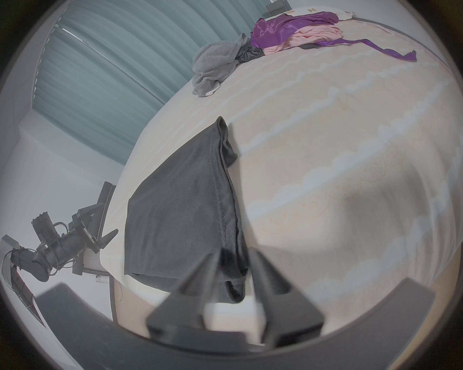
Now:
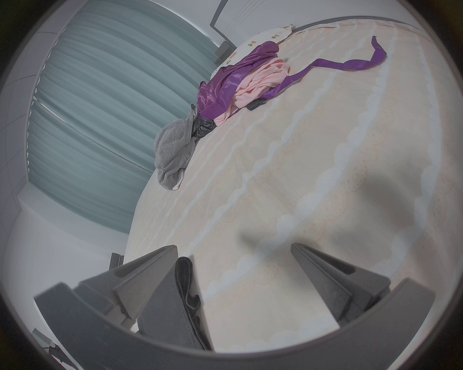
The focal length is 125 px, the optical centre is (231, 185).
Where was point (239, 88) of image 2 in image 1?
[298, 31]
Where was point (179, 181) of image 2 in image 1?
[214, 89]
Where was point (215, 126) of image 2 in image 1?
[263, 54]
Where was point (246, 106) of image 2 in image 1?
[299, 46]
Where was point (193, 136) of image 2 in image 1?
[236, 59]
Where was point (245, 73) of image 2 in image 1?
[307, 23]
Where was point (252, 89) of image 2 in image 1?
[310, 35]
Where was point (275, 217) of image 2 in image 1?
[327, 91]
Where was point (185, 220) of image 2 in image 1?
[223, 107]
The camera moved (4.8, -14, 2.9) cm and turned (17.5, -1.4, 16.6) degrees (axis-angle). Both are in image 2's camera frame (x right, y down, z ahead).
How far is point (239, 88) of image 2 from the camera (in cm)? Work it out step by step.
Match in image 1: (298, 31)
Lens distortion: too large to triangulate
Estimated depth ≈ 23.8 cm
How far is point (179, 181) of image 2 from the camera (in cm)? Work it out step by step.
Match in image 1: (214, 89)
Lens distortion: too large to triangulate
Estimated depth ≈ 34.7 cm
